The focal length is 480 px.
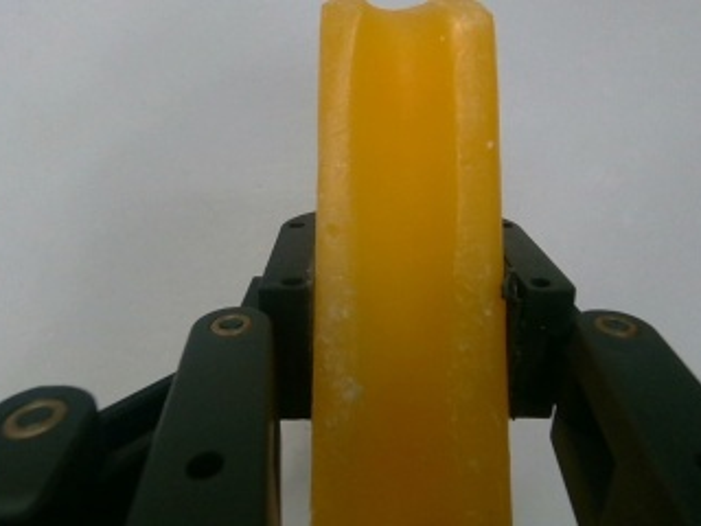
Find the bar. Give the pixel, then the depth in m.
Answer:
[408, 264], 0.083 m

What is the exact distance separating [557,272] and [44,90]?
0.651 feet

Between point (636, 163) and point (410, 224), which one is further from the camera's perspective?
point (636, 163)

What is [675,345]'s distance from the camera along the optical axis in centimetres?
18.0

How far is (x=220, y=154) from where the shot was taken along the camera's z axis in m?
0.18

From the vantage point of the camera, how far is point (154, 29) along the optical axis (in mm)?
194

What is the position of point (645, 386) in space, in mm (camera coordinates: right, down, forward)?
(39, 16, 61)

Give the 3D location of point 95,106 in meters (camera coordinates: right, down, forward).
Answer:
(-0.099, -0.061, 0.186)

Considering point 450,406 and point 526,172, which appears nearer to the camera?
point 450,406

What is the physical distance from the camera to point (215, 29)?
0.20 meters

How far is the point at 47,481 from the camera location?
0.05 m

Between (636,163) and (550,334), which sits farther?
(636,163)

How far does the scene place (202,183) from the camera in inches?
7.16

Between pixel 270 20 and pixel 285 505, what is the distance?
0.19 meters

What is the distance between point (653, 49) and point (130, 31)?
0.737ft

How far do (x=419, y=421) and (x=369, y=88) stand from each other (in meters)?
0.06

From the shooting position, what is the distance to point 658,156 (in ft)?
0.64

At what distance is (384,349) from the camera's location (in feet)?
0.26
